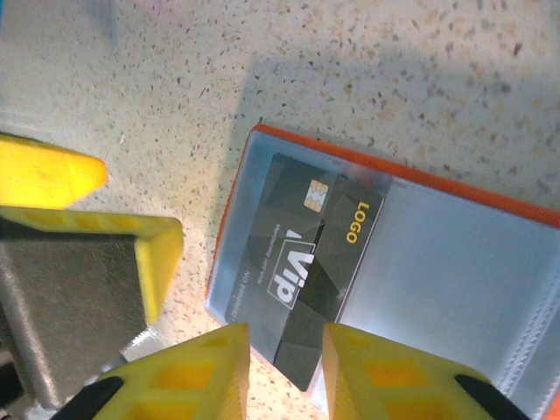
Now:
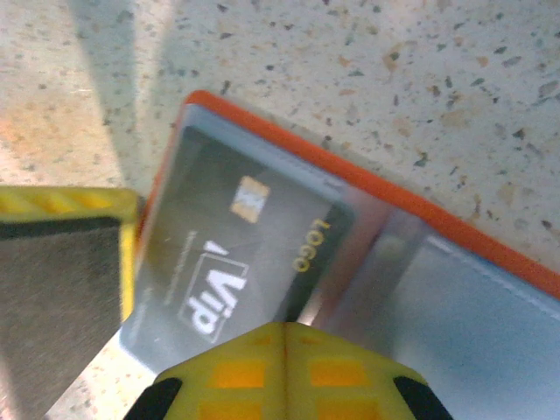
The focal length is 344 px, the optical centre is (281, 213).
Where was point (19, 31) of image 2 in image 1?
[146, 111]
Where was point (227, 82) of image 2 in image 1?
[261, 117]
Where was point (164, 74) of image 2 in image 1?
[226, 119]
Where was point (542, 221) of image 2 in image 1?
[443, 166]
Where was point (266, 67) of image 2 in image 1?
[282, 105]
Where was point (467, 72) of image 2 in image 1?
[388, 87]
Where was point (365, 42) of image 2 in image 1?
[333, 81]
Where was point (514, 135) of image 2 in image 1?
[418, 117]
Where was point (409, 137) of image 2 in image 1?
[362, 130]
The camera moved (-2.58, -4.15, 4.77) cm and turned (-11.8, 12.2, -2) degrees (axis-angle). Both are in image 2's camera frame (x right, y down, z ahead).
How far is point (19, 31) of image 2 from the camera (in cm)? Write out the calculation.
Match in image 1: (146, 111)
Lens distortion: small
Without the rotation = (146, 111) rotated by (11.8, -12.2, 2) degrees = (39, 1)
Parallax in y = 1 − 31 = -30 px
Pixels from centre = 1 − 213 = -212 px
Depth = (focal length × move down − pixels from centre × move ahead) ÷ parallax = (344 × (-4.15) − (-212) × 4.77) ÷ (-30) = (-1427.6 − (-1011.24)) ÷ (-30) = -416.36 ÷ (-30) = 13.9 cm
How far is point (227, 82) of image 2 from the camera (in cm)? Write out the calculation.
Match in image 1: (261, 117)
Lens distortion: small
Without the rotation = (261, 117) rotated by (11.8, -12.2, 2) degrees = (185, 27)
Parallax in y = 27 − 82 = -55 px
Pixels from centre = 27 − 213 = -186 px
Depth = (focal length × move down − pixels from centre × move ahead) ÷ parallax = (344 × (-4.15) − (-186) × 4.77) ÷ (-55) = (-1427.6 − (-887.22)) ÷ (-55) = -540.38 ÷ (-55) = 9.8 cm
